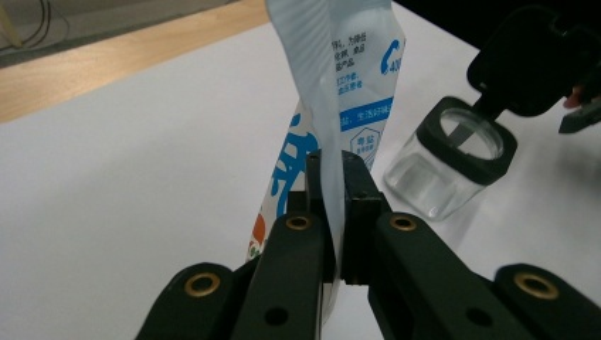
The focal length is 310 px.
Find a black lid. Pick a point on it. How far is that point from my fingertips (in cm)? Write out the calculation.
Where the fingertips would meet: pixel (328, 187), depth ≈ 11.2 cm
Black lid: pixel (539, 55), depth ≈ 24.2 cm
Forward = object depth - fingertip depth = 24.2 - 11.2 = 13.0 cm
Right of the fingertips ≈ 18.1 cm
Down from the fingertips ≈ -9.7 cm
Straight-line distance = sqrt(forward^2 + right^2 + down^2) = sqrt(13.0^2 + 18.1^2 + (-9.7)^2) = 24.3 cm
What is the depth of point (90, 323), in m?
0.178
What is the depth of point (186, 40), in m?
0.402
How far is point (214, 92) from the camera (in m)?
0.328
